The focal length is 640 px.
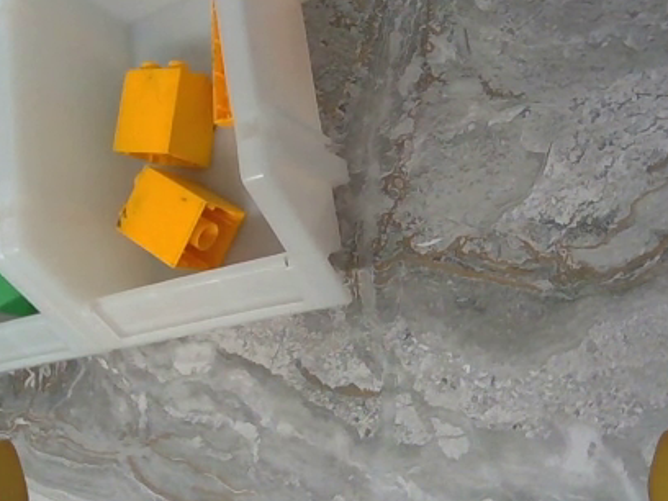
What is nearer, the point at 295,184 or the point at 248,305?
the point at 295,184

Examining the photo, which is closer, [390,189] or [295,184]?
[295,184]

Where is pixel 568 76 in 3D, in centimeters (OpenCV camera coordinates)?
(8.9, -6.6, 24.0)

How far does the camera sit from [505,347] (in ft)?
0.791

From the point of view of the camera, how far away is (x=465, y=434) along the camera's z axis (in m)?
0.244

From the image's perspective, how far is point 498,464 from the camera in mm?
239

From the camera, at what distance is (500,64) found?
0.824 ft

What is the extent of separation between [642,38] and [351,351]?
16.4cm

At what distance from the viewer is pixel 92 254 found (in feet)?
0.914

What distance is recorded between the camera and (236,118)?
0.692ft

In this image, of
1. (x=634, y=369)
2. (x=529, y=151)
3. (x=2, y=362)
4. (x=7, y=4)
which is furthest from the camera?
(x=2, y=362)

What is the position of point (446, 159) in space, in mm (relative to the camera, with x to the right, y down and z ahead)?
(45, -37, 257)

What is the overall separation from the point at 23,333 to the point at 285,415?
0.122 m

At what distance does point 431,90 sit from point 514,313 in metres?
0.096

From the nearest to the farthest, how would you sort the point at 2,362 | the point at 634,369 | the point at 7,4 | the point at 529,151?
the point at 634,369, the point at 529,151, the point at 7,4, the point at 2,362

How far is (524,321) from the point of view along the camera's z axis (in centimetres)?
23.9

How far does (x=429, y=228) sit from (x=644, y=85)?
0.094 metres

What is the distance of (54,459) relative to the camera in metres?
0.332

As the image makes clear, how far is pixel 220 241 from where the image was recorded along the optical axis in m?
0.288

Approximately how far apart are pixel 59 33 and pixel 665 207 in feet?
0.866

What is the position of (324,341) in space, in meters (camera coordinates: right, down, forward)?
(-0.004, 0.038, 0.273)

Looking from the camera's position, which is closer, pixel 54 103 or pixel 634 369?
pixel 634 369

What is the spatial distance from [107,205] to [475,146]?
167 millimetres
